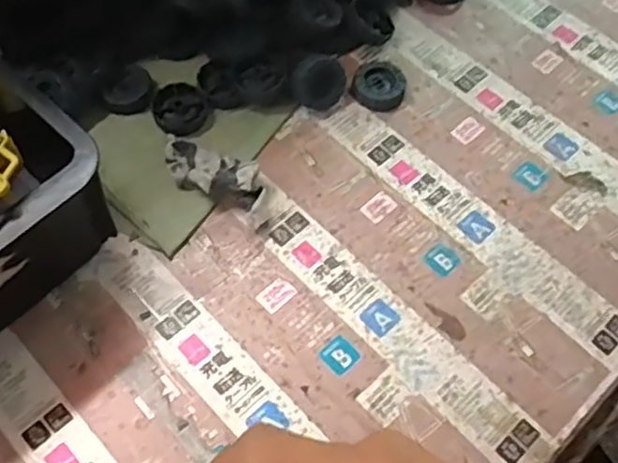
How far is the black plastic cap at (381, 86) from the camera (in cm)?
49.6
